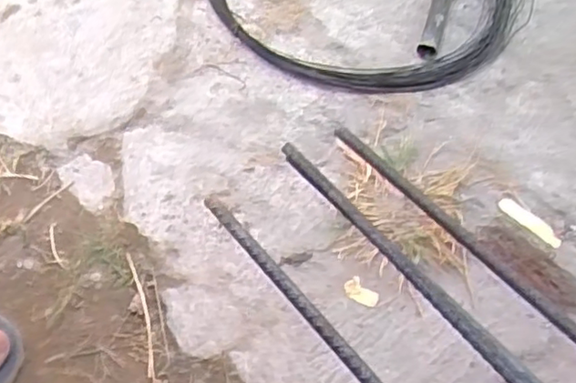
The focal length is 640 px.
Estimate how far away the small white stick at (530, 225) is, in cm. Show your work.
Opposite edges: (499, 200), (561, 244)
Physical span ≈ 6.8 cm
Apparent span = sqrt((561 - 499)^2 + (244 - 200)^2) = 76 px
Distance from the camera = focal length * physical span / apparent span = 640 * 6.8 / 76 = 57.3 cm
